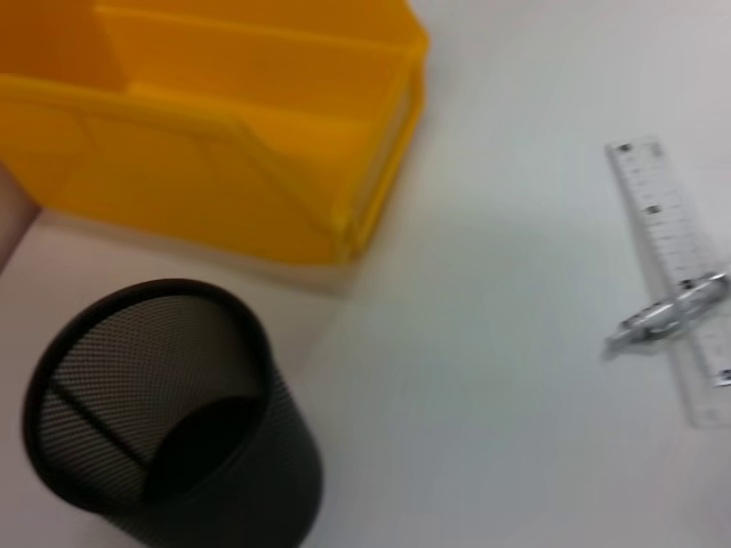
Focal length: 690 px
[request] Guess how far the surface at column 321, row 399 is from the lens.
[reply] 33.2 cm
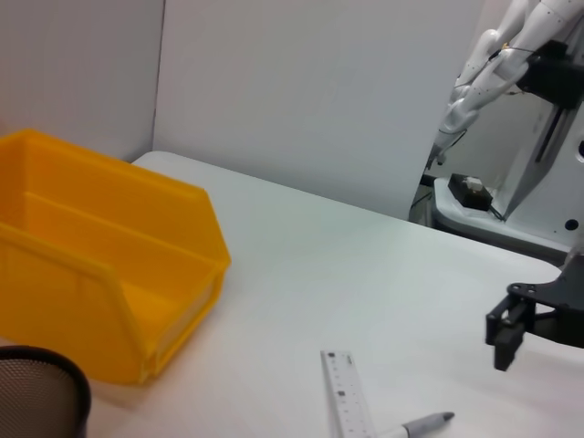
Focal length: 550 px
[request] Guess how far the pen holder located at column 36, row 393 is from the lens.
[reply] 32.4 cm
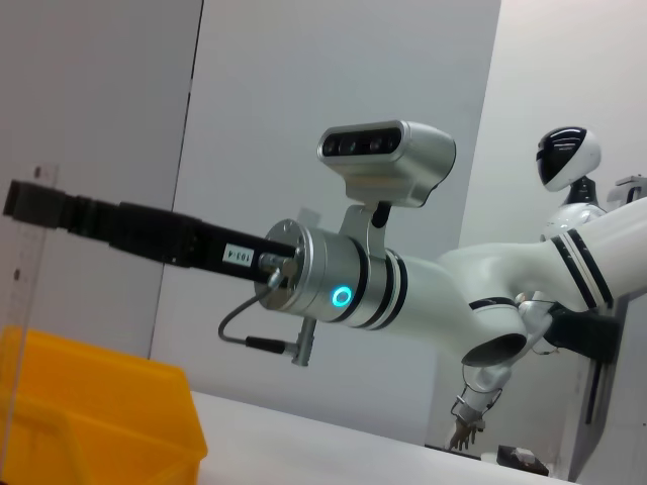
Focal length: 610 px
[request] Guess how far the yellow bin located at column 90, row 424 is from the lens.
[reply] 53.0 cm
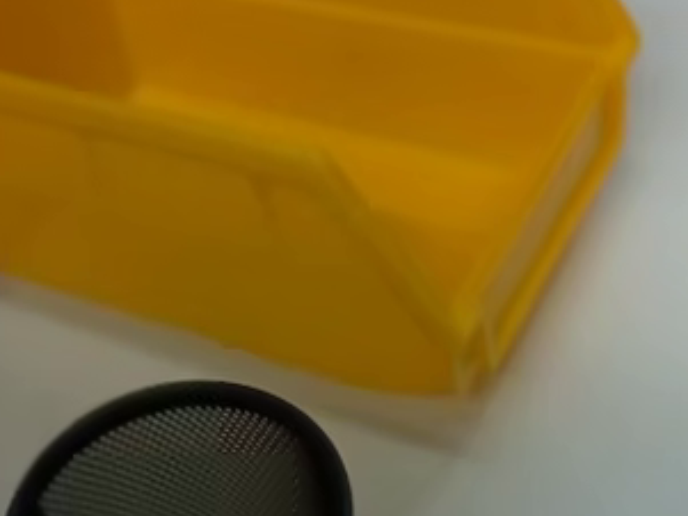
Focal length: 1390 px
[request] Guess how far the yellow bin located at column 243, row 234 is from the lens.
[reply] 41.6 cm
